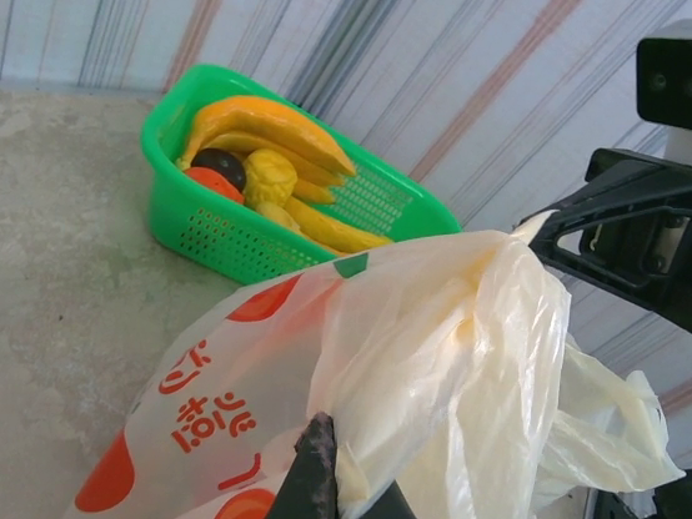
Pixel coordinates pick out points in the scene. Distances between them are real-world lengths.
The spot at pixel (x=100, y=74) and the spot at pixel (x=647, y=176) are 59.2 cm apart.
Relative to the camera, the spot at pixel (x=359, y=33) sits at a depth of 84.6 cm.
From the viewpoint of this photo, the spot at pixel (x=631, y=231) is 23.8 cm away.
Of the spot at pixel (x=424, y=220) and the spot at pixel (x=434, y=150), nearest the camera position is the spot at pixel (x=424, y=220).
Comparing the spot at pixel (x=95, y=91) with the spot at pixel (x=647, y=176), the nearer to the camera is the spot at pixel (x=647, y=176).
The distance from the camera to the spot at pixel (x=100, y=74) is 58.2 cm.
